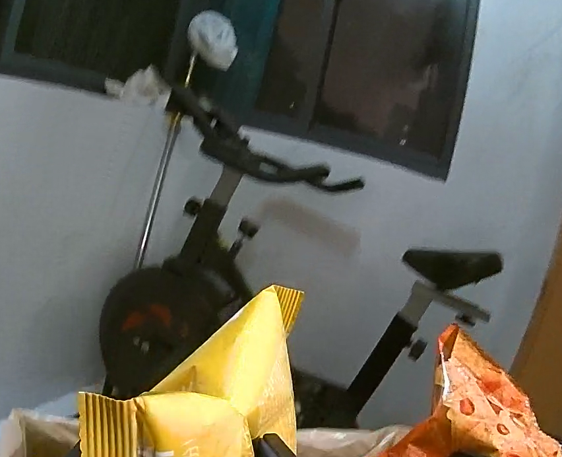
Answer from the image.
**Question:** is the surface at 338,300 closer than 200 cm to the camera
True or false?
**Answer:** true

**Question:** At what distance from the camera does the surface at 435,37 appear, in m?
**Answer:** It's roughly 1.397 m from the lens.

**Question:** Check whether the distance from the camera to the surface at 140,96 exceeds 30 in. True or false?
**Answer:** true

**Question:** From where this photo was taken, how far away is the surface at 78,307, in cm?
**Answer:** The surface at 78,307 sits about 139.3 cm away.

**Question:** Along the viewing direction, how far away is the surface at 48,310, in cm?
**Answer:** The camera is 127.9 cm from the surface at 48,310.

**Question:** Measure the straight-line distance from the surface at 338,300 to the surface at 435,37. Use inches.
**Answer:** Around 34.0 in, point to point.

